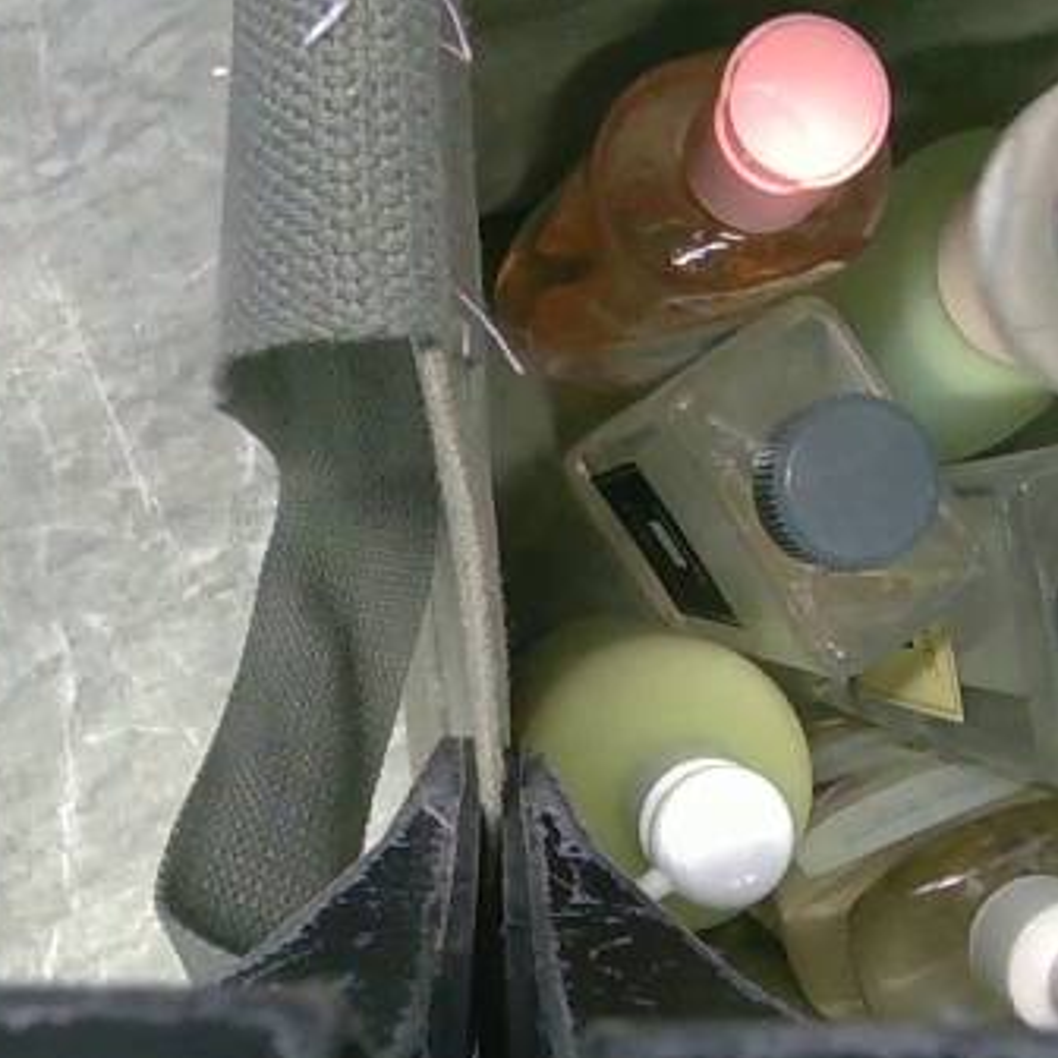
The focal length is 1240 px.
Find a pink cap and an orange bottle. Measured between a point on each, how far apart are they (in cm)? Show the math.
Pink cap: pixel (801, 111), depth ≈ 21.3 cm
Orange bottle: pixel (732, 184), depth ≈ 22.3 cm
Offset across the image ≈ 1.4 cm
Depth offset = 22.3 - 21.3 = 1.0 cm
Straight-line distance = sqrt(offset across the image^2 + depth offset^2) = sqrt(1.4^2 + 1.0^2) = 1.7 cm
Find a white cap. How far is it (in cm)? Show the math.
Position in the image: (716, 829)
Edges: (640, 836), (795, 836)
Apparent size = 795 - 640 = 155 px
Physical size ≈ 3.2 cm
Depth = focal length * physical size / apparent size = 1240 * 3.2 / 155 = 25.6 cm
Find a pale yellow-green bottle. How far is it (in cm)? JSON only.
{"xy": [675, 750], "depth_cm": 28.3}
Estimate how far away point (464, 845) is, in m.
0.11
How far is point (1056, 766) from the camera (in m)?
0.27
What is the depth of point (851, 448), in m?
0.24
